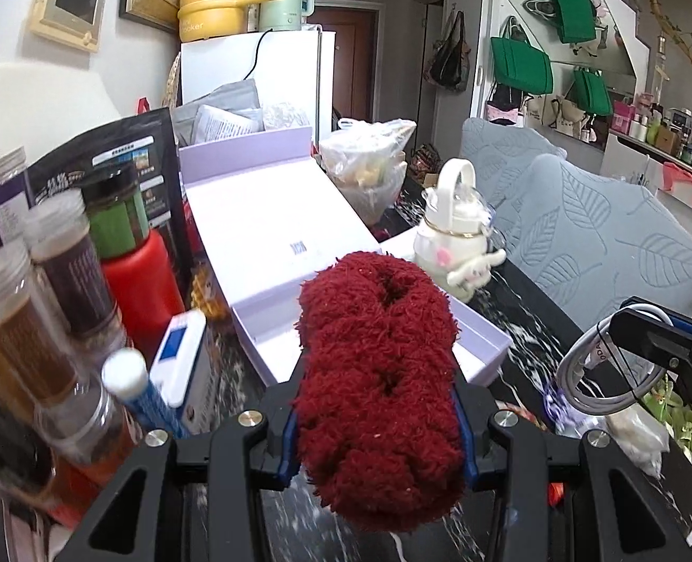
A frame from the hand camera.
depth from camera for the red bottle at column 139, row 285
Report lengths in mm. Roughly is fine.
about 264 millimetres
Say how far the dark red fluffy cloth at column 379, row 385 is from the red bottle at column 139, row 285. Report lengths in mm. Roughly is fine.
about 274 millimetres
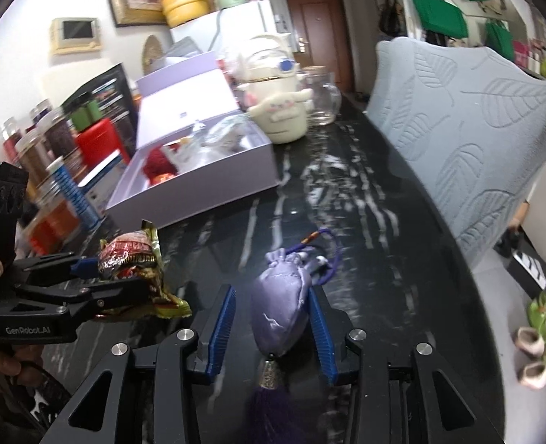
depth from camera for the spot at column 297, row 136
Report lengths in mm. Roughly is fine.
about 367 millimetres
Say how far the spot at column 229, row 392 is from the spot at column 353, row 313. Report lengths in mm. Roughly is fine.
about 106 millimetres
